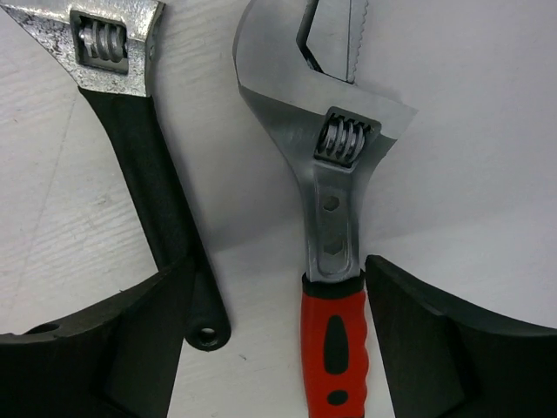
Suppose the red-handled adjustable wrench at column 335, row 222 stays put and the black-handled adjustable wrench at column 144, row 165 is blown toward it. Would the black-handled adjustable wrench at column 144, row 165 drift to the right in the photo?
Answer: Yes.
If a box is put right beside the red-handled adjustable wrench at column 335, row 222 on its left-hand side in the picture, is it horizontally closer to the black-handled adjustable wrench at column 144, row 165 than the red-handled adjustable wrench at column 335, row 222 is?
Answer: Yes.
